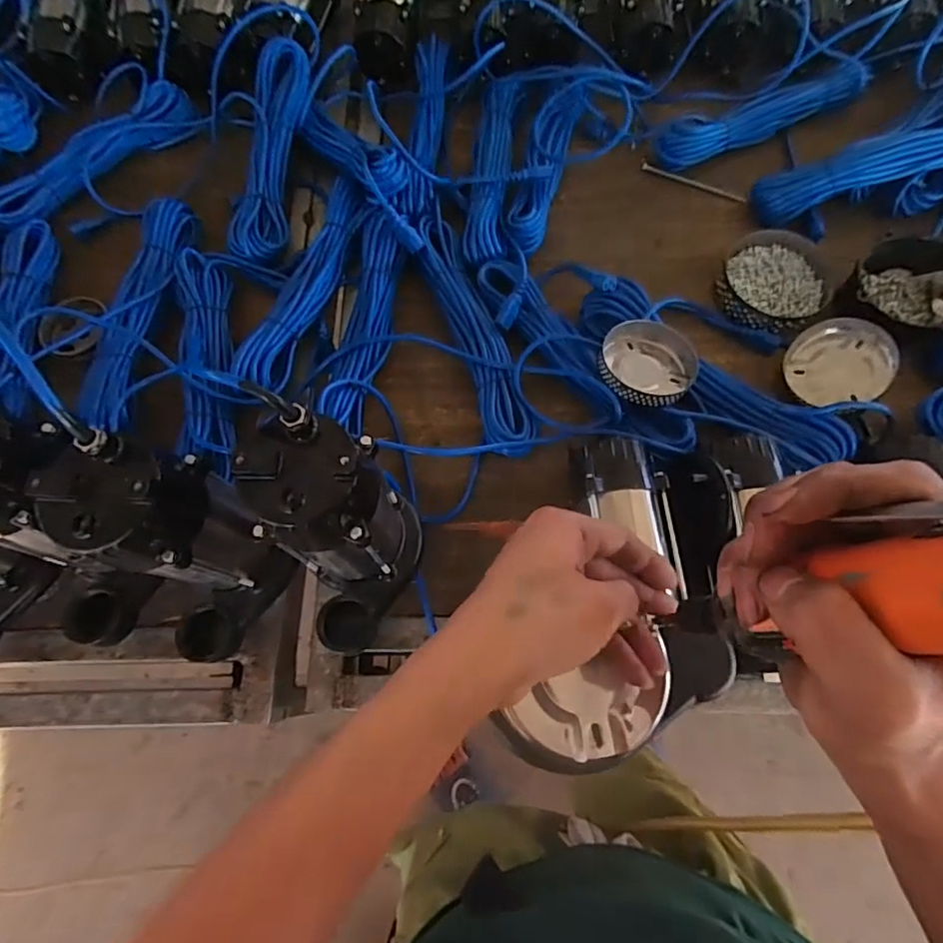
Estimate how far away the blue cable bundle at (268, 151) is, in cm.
79.3
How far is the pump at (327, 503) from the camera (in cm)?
47.1
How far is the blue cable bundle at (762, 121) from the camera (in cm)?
81.8
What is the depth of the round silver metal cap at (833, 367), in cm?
65.0
